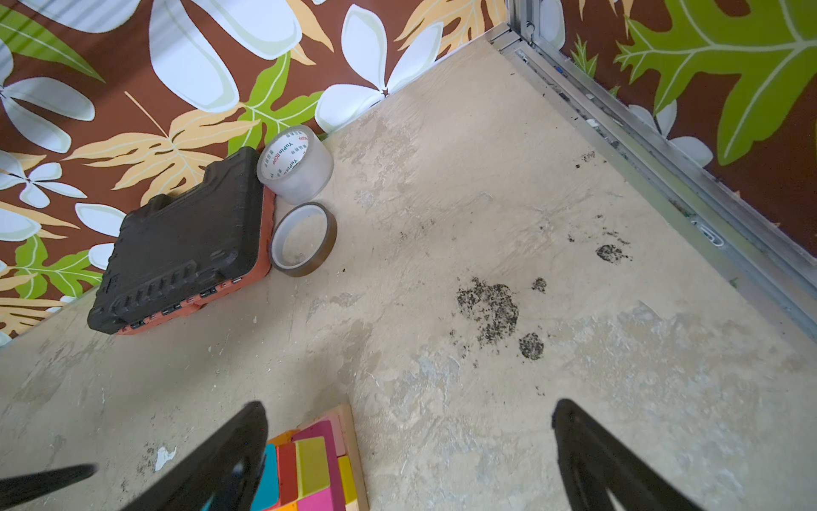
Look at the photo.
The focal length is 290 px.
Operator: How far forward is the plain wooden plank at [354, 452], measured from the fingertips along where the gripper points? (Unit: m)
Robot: approx. 0.083 m
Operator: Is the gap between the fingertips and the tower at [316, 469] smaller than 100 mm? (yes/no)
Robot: no
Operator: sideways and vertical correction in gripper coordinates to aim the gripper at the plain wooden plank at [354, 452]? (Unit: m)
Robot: 0.042 m left / 0.158 m down
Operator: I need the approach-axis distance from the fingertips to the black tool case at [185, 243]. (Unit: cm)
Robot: approx. 27.4 cm
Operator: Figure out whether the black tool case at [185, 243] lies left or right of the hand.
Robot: left
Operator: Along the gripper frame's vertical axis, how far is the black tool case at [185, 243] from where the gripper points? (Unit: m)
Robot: 0.066 m down
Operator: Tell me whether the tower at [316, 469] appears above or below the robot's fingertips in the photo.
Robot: below
